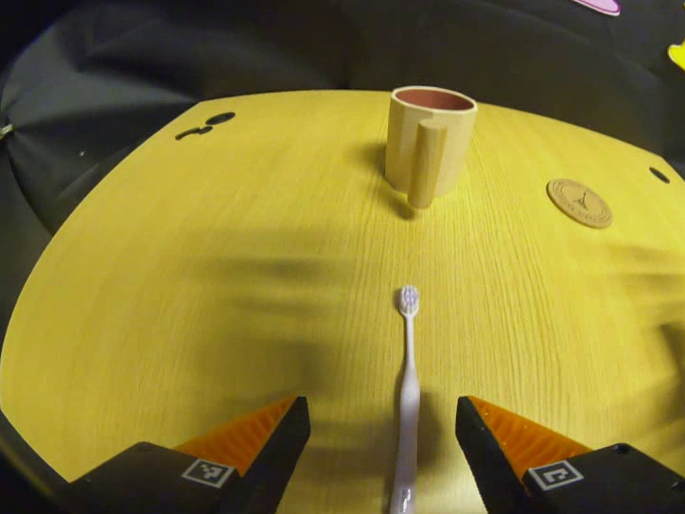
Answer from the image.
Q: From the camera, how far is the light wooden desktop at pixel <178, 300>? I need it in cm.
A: 20.5 centimeters
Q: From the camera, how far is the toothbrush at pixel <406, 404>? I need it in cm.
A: 14.4 centimeters
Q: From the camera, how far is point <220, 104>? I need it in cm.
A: 49.2 centimeters
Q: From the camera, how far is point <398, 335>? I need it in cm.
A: 18.0 centimeters
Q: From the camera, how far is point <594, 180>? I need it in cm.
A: 30.2 centimeters
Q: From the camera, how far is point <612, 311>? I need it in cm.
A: 17.4 centimeters
